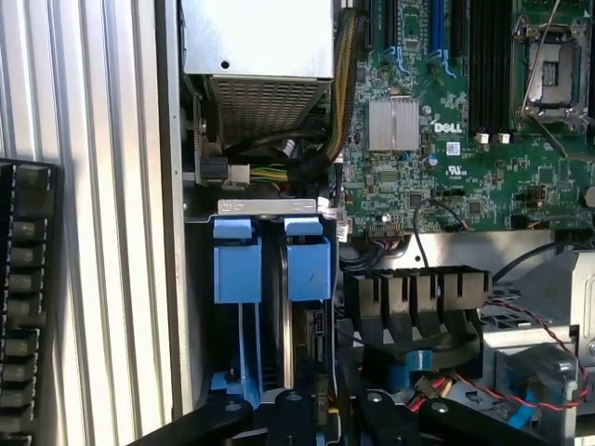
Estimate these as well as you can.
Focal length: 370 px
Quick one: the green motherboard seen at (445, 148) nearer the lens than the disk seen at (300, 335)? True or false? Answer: False.
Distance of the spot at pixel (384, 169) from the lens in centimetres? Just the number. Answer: 31.0
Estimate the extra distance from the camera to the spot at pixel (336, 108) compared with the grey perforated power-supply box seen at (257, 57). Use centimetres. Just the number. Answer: 7.6
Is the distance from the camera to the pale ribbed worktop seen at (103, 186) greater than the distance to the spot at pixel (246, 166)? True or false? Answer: True.
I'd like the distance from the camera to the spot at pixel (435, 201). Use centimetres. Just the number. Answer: 31.0
